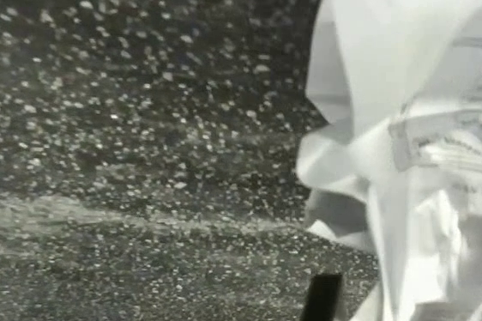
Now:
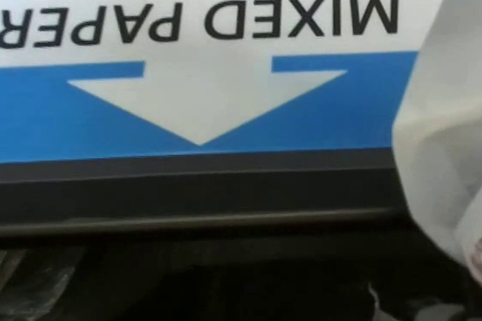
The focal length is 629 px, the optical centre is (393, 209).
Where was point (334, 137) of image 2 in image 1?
out of view
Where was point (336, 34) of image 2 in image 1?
out of view
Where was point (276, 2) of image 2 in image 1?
out of view
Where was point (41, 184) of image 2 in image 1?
out of view
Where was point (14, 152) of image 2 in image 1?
out of view
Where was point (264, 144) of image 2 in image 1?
out of view
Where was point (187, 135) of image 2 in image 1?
out of view
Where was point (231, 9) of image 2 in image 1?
out of view
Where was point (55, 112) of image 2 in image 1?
out of view
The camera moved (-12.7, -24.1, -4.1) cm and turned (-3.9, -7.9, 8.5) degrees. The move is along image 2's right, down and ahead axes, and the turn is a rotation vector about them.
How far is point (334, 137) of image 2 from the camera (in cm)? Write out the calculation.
In image 1: out of view, so can't triangulate
Estimated depth ≈ 21.3 cm
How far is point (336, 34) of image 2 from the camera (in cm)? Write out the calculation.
In image 1: out of view, so can't triangulate
Estimated depth ≈ 22.9 cm
